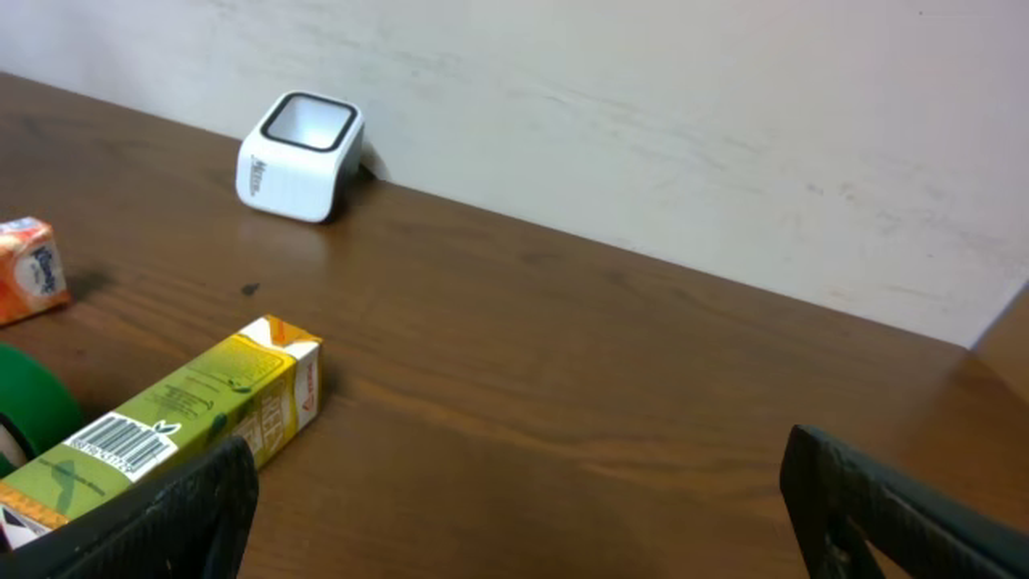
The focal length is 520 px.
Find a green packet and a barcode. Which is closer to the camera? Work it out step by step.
Green packet: pixel (245, 393), depth ≈ 23.2 cm
Barcode: pixel (119, 441), depth ≈ 19.6 cm
Depths: 19.6 < 23.2
Closer to the camera: barcode
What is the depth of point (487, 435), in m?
0.323
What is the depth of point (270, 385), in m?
0.243
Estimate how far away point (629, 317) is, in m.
0.491
